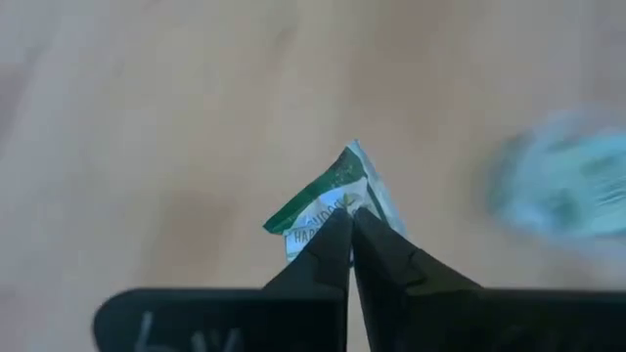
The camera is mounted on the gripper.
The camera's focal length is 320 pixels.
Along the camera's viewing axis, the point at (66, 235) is 178 millimetres out.
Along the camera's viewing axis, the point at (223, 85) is 200 millimetres out.
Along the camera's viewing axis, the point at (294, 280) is 61 millimetres out.
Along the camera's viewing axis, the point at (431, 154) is 224 millimetres out.
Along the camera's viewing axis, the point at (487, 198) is 230 millimetres out.
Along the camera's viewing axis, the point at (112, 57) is 189 millimetres out.
